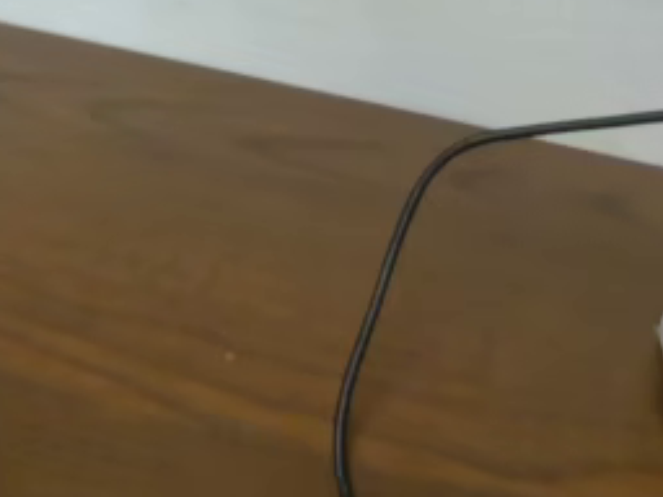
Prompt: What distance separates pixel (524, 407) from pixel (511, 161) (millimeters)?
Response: 241 millimeters

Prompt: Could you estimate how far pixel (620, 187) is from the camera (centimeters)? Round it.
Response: 55 centimeters

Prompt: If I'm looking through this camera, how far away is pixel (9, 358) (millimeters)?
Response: 342 millimeters

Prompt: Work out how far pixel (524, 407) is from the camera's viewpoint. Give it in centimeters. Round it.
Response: 36 centimeters

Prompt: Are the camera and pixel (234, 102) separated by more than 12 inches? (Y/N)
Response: Y

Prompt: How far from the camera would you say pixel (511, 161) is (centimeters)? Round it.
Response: 56 centimeters

